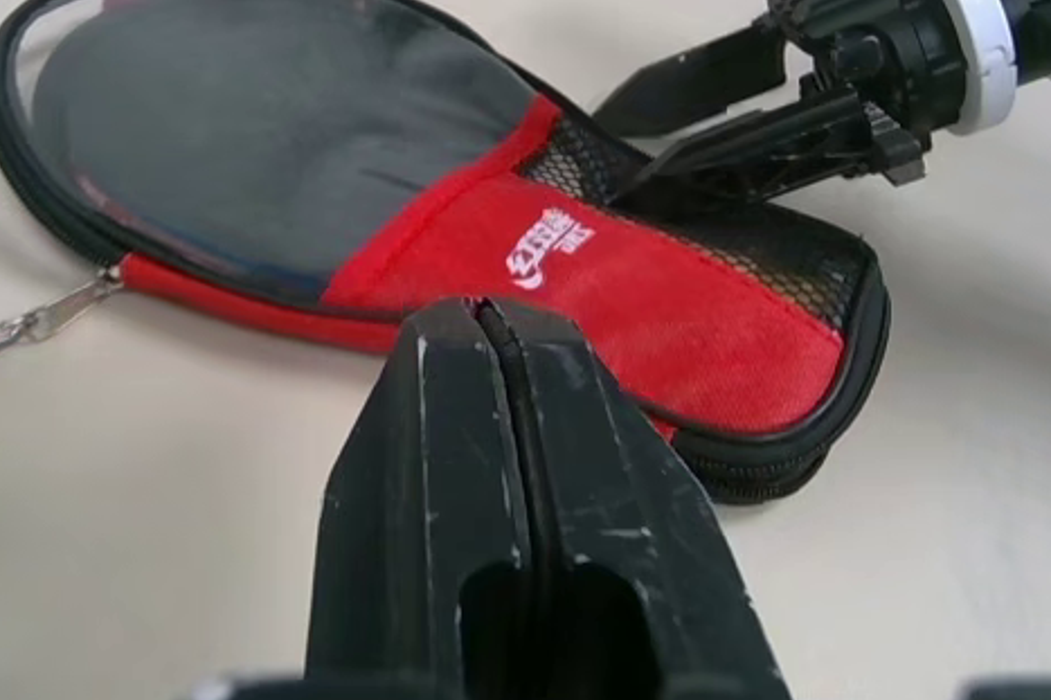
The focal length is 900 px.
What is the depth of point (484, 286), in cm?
23.8
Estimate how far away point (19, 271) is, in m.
0.23
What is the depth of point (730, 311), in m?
0.24
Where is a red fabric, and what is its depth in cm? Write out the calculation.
Location: (696, 336)
Opposite edges: (421, 198), (825, 324)
Size in the image = √((825 − 421)² + (324 − 198)²) = 423 px
Real size ≈ 11.5 cm
Depth = focal length × real size ÷ size in the image = 900 × 11.5 ÷ 423 = 24.5 cm
